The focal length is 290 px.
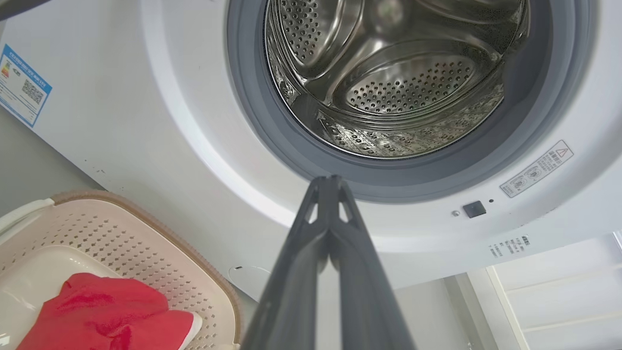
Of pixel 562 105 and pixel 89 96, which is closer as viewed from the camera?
pixel 562 105

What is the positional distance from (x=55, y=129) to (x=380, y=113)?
0.625m

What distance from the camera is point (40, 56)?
1.144ft

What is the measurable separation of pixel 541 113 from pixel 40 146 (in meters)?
0.667

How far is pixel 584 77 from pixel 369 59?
1.501 ft

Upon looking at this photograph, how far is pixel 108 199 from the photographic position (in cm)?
36.9

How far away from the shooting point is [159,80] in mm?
333

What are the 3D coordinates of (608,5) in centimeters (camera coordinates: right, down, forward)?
(24.3, -13.9, 20.7)

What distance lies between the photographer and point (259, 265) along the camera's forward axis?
1.680 feet

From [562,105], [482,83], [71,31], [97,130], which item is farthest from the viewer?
[482,83]

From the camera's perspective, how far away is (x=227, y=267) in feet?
1.774

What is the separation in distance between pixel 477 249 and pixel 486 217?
46 millimetres

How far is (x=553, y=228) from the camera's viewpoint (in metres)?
0.328

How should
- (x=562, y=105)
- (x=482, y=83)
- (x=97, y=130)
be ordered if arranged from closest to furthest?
(x=562, y=105), (x=97, y=130), (x=482, y=83)

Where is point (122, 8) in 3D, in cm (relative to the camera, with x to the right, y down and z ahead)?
(-18.4, -16.3, 29.0)

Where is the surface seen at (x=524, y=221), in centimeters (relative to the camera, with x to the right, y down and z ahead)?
(25.9, 5.7, 33.5)

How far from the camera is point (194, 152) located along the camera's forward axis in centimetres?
38.4

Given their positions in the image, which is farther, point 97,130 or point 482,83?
point 482,83

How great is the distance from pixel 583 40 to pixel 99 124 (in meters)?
0.539

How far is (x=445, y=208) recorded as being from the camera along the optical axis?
1.226 ft

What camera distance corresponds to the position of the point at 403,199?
0.377 metres

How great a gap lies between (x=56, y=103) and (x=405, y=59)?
0.618 metres

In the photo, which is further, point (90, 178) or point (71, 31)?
point (90, 178)
